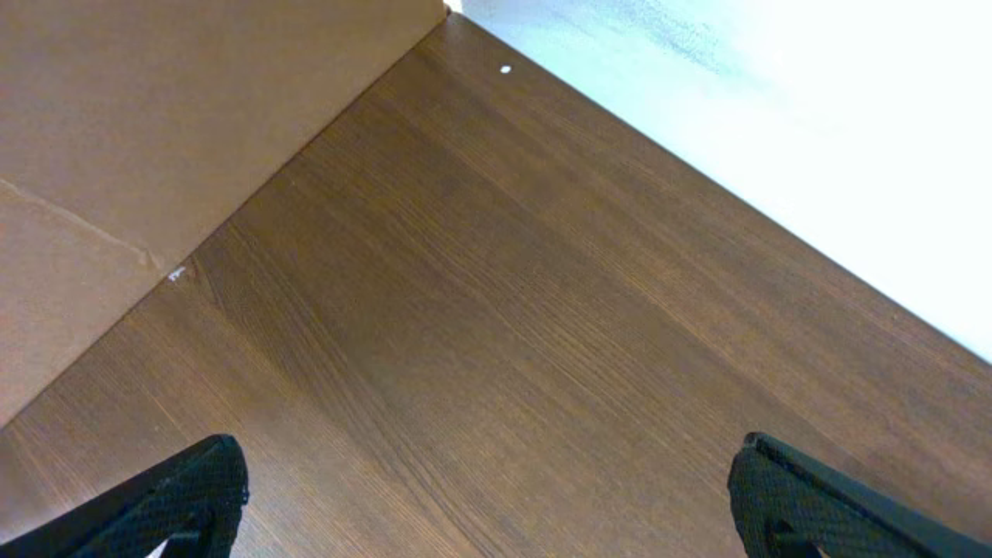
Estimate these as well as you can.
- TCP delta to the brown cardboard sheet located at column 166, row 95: left by 26.1 centimeters, up by 3.1 centimeters, forward by 34.4 centimeters
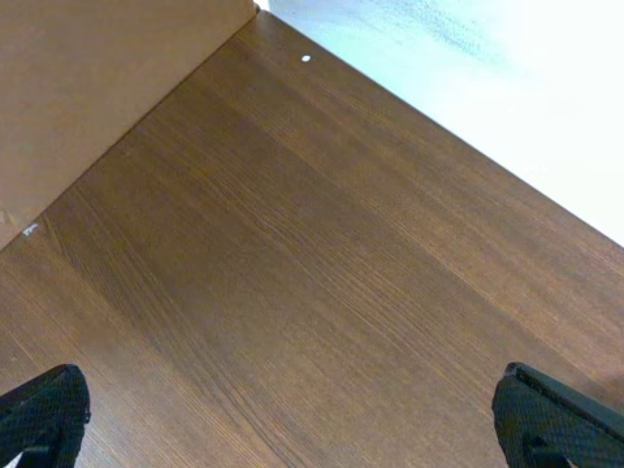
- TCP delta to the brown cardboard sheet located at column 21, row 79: left by 26.1 centimeters, up by 3.1 centimeters, forward by 34.4 centimeters
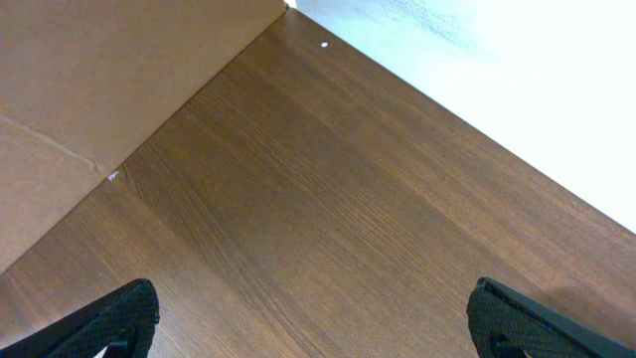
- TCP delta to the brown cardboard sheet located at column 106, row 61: left by 26.1 centimeters, up by 3.1 centimeters, forward by 34.4 centimeters
